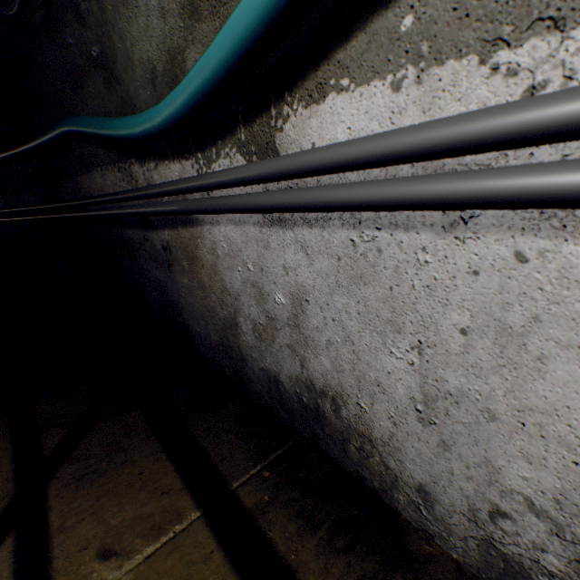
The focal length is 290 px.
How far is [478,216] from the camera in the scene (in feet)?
1.91

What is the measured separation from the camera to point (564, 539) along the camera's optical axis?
0.63 m

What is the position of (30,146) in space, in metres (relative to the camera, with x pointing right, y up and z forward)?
(-2.12, 1.17, 2.36)

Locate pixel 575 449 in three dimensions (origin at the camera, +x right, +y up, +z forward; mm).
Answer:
(560, -311, 568)

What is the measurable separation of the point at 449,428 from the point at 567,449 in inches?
9.3

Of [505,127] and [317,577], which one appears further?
[317,577]

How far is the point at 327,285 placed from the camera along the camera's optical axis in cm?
97

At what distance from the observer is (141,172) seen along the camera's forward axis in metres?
1.81

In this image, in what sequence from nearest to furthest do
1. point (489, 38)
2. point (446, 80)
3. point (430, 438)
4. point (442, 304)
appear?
point (489, 38) → point (446, 80) → point (442, 304) → point (430, 438)

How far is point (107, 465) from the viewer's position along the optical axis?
128 cm

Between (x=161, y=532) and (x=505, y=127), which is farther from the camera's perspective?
(x=161, y=532)

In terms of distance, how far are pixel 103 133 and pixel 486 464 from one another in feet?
7.21

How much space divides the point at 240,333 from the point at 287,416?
47cm

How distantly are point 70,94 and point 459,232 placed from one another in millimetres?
2576

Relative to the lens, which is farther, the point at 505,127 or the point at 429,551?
the point at 429,551

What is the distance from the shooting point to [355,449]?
109cm

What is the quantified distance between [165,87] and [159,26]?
207 mm

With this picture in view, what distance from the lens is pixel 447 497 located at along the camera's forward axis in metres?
0.83

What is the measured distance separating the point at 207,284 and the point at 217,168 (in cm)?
64

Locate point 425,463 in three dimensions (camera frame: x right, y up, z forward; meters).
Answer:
(0.40, -0.51, 0.86)

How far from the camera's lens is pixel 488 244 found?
58cm

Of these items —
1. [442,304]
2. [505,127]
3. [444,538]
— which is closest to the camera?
[505,127]

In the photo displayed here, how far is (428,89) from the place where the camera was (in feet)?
1.92
